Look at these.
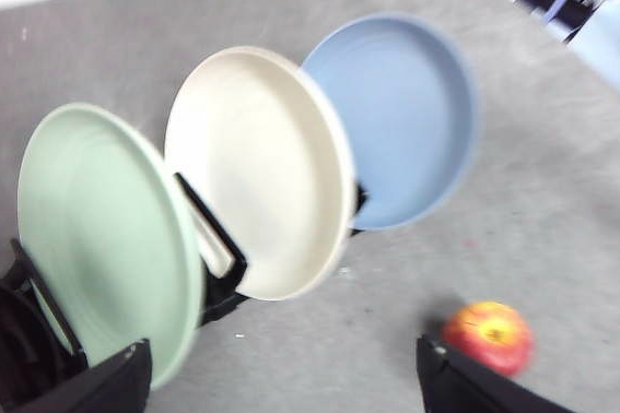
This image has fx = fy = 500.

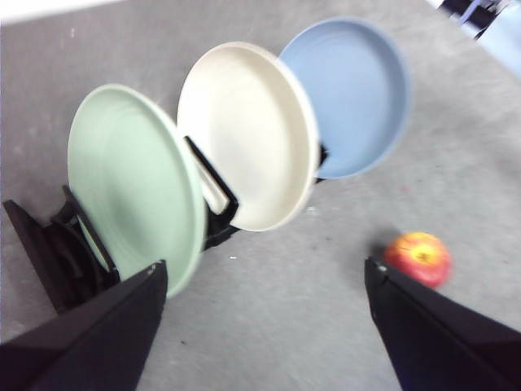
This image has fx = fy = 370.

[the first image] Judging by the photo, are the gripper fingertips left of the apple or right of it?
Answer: Left.
